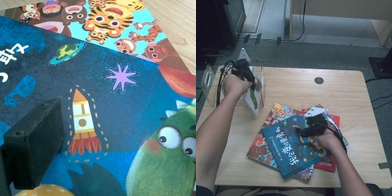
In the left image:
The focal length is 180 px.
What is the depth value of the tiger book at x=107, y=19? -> Around 16.3 centimetres.
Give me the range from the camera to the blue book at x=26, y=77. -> Maybe 12.8 centimetres.
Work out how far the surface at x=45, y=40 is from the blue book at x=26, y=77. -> About 3.7 centimetres apart.
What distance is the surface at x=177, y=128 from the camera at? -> The surface at x=177, y=128 sits about 10.0 centimetres away.
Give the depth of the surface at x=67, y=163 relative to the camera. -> 9.7 centimetres.
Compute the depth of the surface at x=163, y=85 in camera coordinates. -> Roughly 11.5 centimetres from the viewpoint.
